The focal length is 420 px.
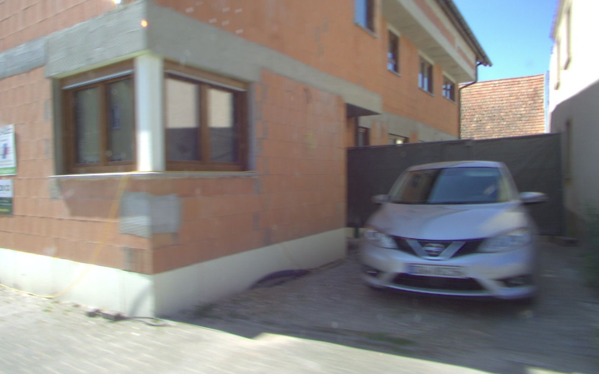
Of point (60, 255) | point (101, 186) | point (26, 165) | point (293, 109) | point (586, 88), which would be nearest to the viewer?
point (101, 186)

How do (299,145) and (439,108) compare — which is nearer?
(299,145)

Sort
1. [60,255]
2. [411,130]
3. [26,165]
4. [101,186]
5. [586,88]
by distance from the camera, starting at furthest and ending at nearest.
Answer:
[411,130] > [586,88] > [26,165] > [60,255] > [101,186]

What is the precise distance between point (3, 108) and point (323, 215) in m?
5.35

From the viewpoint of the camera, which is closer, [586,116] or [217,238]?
[217,238]

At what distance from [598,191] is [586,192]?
122 cm

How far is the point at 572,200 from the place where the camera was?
9667 millimetres

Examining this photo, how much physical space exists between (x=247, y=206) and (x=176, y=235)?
4.31 feet

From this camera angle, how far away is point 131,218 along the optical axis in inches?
172

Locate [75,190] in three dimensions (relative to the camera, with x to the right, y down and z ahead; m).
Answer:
(-2.76, 0.04, 4.95)

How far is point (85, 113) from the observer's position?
5317mm

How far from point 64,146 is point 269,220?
9.61 feet

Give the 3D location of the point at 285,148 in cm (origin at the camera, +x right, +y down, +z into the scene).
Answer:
(-23, -57, 652)

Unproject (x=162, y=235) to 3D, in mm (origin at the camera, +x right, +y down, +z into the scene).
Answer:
(-1477, 510, 4415)

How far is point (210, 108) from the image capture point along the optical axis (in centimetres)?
532

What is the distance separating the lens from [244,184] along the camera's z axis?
564cm

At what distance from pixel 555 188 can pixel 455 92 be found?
13712 millimetres

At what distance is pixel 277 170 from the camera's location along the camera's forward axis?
631 cm

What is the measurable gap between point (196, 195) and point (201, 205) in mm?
147

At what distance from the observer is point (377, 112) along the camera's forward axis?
32.5ft

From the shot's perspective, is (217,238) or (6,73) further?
(6,73)

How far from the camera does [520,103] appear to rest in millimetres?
35793

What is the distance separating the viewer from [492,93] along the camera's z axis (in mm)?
37446
